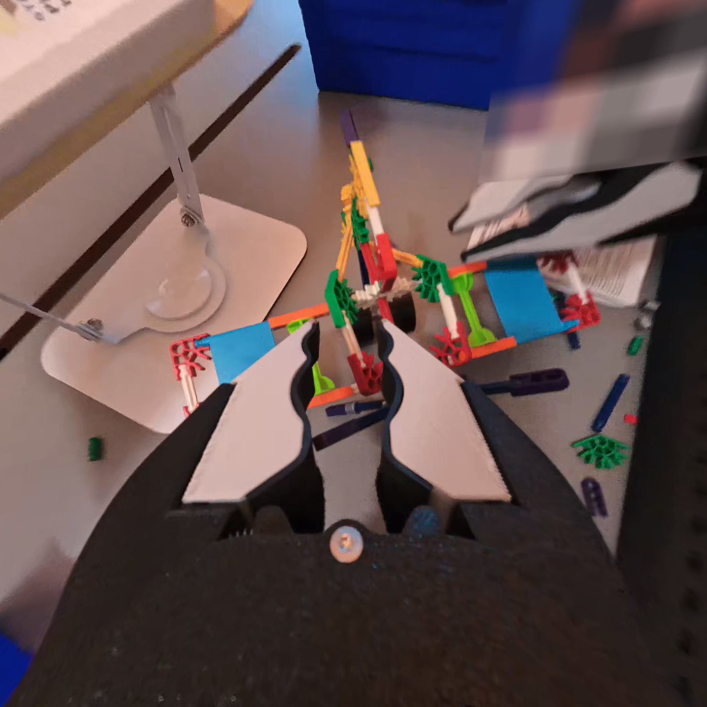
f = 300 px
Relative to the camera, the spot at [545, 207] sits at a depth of 16.8cm.
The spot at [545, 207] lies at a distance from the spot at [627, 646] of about 18.9cm.
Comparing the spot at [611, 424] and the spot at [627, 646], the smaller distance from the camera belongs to the spot at [627, 646].
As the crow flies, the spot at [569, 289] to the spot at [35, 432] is 42.0cm.
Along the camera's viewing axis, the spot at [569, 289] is 20.3cm out.
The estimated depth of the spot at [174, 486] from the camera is 6.4cm.
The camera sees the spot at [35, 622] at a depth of 19.5cm.
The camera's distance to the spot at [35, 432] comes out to 24.0cm.
